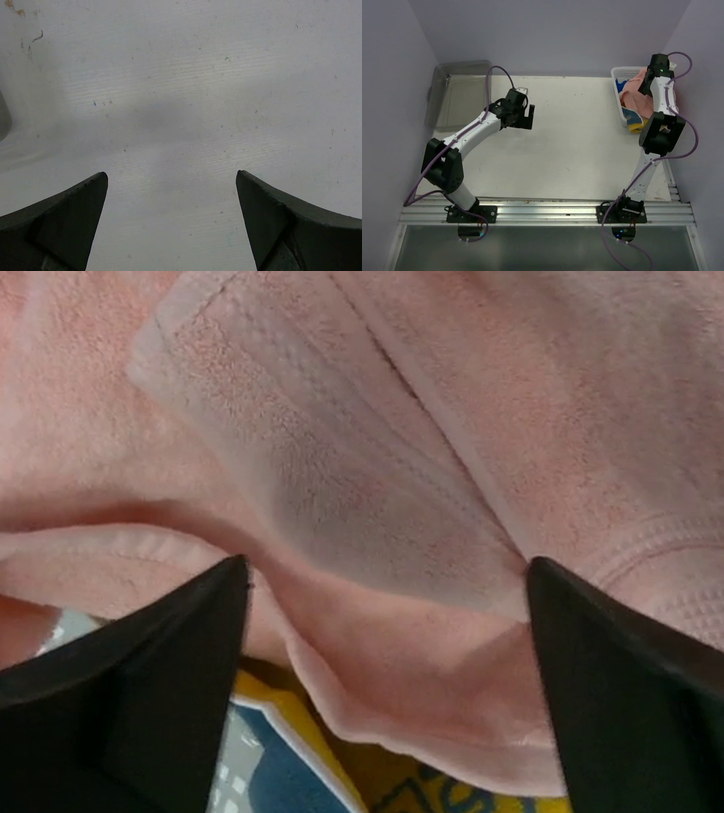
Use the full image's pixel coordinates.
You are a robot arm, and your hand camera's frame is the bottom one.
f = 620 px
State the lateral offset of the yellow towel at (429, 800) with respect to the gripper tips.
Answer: right: 0.6 inches
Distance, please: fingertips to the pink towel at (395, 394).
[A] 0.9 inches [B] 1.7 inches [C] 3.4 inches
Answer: B
